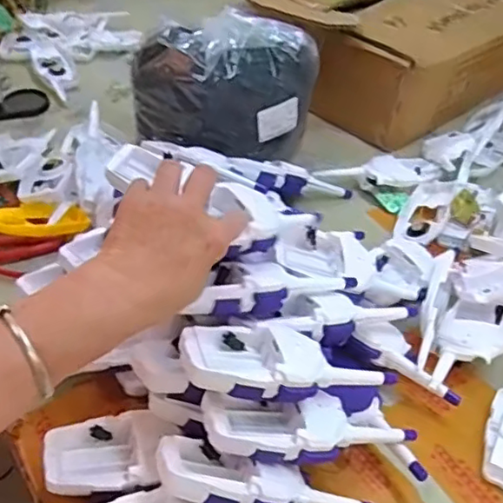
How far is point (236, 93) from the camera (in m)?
0.680
